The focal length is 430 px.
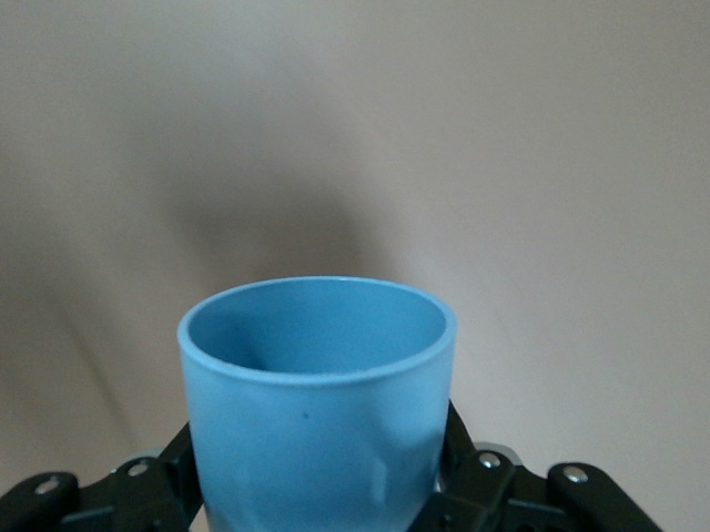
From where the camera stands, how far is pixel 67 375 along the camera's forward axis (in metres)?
0.255

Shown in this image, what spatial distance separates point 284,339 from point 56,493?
0.250 feet

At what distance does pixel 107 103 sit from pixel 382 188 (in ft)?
0.564

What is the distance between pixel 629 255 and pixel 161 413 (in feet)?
0.955

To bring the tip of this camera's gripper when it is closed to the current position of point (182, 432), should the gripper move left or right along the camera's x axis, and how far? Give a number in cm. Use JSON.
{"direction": "left", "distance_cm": 4.4}

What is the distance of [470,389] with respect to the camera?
0.251 meters

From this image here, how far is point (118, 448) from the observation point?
0.254 metres

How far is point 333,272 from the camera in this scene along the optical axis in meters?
0.252

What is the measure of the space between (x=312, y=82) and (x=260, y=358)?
173 millimetres

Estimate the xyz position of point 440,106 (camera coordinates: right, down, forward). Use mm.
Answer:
(49, -94, 250)

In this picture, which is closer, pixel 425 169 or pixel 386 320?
pixel 386 320

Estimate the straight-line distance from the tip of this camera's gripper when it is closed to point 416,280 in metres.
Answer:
0.111

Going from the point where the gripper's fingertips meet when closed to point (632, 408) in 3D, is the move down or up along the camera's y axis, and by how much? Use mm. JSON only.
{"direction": "down", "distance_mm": 23}

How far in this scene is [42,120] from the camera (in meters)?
0.254

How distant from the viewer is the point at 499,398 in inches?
9.86

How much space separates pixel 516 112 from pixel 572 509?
21.7 cm

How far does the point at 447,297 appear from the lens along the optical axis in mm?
251

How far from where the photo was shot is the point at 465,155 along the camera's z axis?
0.821 ft

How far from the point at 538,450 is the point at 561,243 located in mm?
122

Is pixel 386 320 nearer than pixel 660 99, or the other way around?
pixel 386 320

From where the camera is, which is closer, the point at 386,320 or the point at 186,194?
the point at 386,320

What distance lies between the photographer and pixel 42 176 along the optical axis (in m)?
0.255

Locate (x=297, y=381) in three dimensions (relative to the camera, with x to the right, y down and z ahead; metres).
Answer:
(-0.013, 0.024, 0.091)

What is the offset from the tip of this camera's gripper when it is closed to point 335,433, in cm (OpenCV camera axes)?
(0.6, -2.3, -6.9)

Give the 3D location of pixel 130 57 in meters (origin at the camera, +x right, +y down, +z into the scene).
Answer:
(-0.136, -0.126, 0.253)
